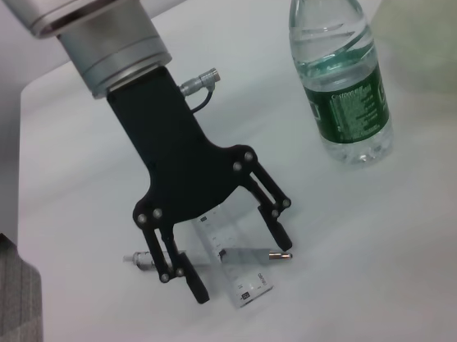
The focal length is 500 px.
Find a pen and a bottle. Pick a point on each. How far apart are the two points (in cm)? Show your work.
Pen: pixel (262, 257), depth ≈ 37.3 cm
Bottle: pixel (341, 88), depth ≈ 36.1 cm
Offset in the image plane ≈ 13.8 cm
Depth offset = 37.3 − 36.1 = 1.2 cm
Total distance = √(offset in the image plane² + depth offset²) = √(13.8² + 1.2²) = 13.9 cm
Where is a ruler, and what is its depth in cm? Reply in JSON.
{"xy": [237, 264], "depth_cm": 38.1}
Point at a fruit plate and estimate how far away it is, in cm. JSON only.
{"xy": [446, 22], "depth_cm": 49.9}
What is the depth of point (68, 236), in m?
0.48
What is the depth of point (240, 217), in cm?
41.8
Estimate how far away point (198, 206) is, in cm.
31.8
